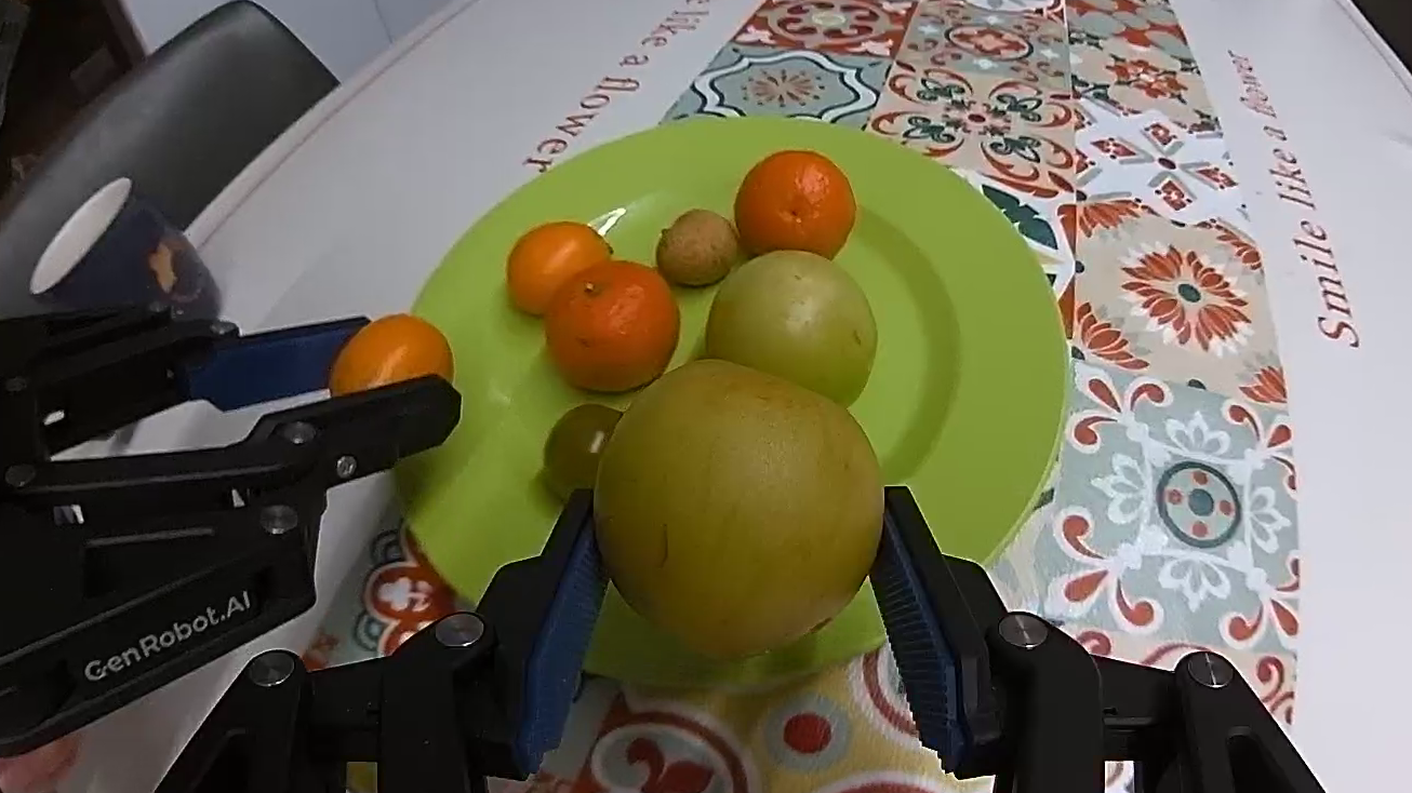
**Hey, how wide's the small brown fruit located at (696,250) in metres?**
Approximately 0.027 m.

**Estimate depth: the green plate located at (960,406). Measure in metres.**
Approximately 0.183 m.

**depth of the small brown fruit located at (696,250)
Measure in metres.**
Approximately 0.218 m.

